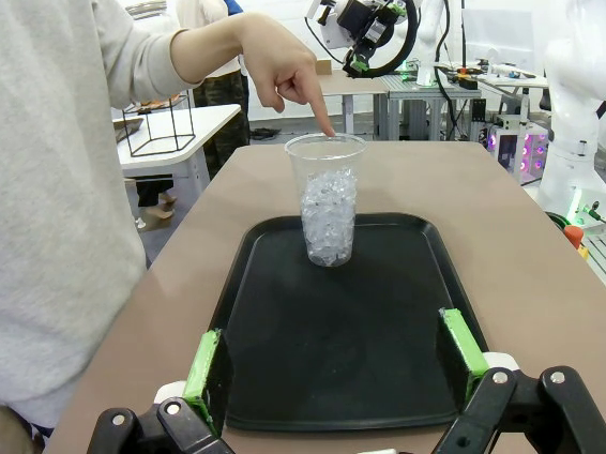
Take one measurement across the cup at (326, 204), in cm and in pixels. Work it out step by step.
Physical size ~ 15.7 cm
Opposite edges: (326, 136), (326, 266)
Apparent size = 266 - 136 = 130 px
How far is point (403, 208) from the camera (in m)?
0.61
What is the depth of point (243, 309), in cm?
40.7
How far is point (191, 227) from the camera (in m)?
0.57
